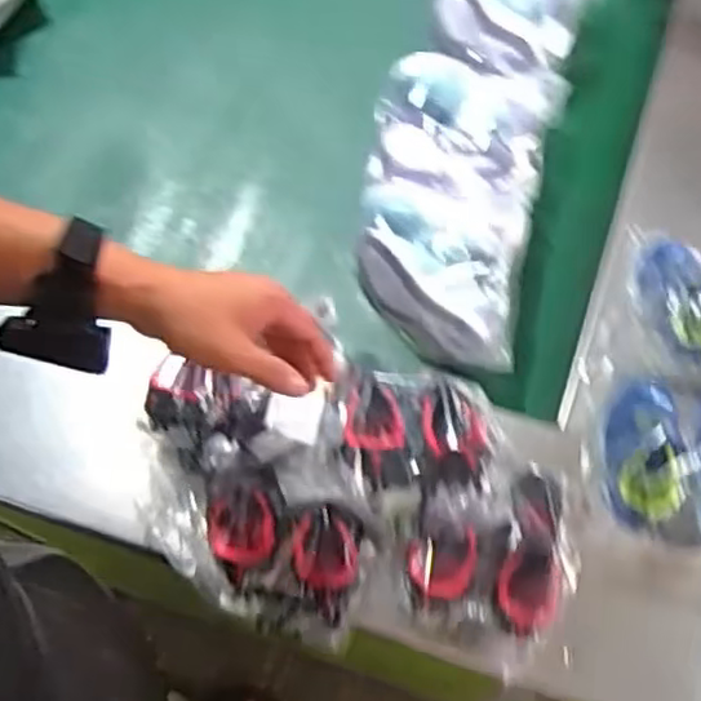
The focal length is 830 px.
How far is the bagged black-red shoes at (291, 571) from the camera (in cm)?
71.5
